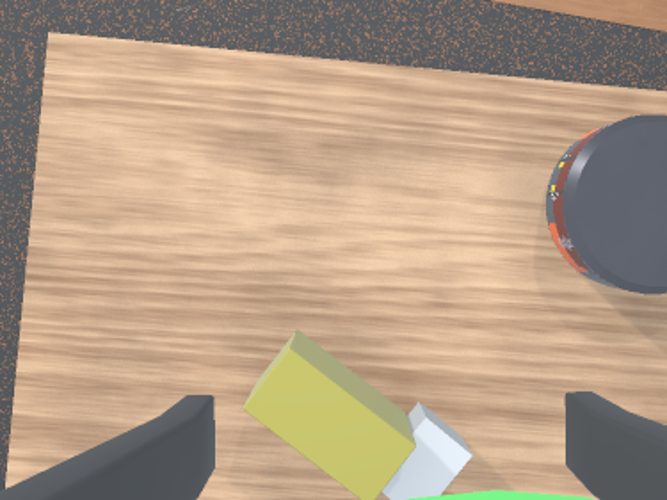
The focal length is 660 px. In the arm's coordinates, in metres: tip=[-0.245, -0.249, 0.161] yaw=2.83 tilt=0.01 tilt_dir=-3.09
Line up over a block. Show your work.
Block: pixel (331, 417)
Going straight down, the gripper lands at: (365, 325)
Offset right in the image ≈ -0.017 m
Offset up in the image ≈ -0.032 m
Image right, in the arm's axes = (cos(yaw), sin(yaw)) = (cos(2.83), sin(2.83)) = (-0.952, 0.307)
Image up, in the arm's axes = (-sin(yaw), cos(yaw)) = (-0.307, -0.952)
Move = offset right × image right + offset up × image up = -0.017 × (-0.952, 0.307) + (-0.032) × (-0.307, -0.952) = (0.026, 0.025) m
Target = tip + move = (-0.245, -0.249) + (0.026, 0.025) = (-0.219, -0.224) m
Length of the move = √(0.026² + 0.025²) = 0.036 m
Lined up to begin with (within 0.02 m)? 0.036 ≥ 0.02, so no
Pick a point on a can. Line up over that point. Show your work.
Can: pixel (644, 205)
Going straight down, the gripper lands at: (365, 325)
Offset right in the image ≈ 0.129 m
Offset up in the image ≈ 0.060 m
Image right, in the arm's axes = (cos(yaw), sin(yaw)) = (cos(2.83), sin(2.83)) = (-0.952, 0.307)
Image up, in the arm's axes = (-sin(yaw), cos(yaw)) = (-0.307, -0.952)
Move = offset right × image right + offset up × image up = 0.129 × (-0.952, 0.307) + 0.060 × (-0.307, -0.952) = (-0.141, -0.018) m
Target = tip + move = (-0.245, -0.249) + (-0.141, -0.018) = (-0.386, -0.267) m
Length of the move = √((-0.141)² + (-0.018)²) = 0.142 m
Lined up to begin with (within 0.02 m)? 0.142 ≥ 0.02, so no
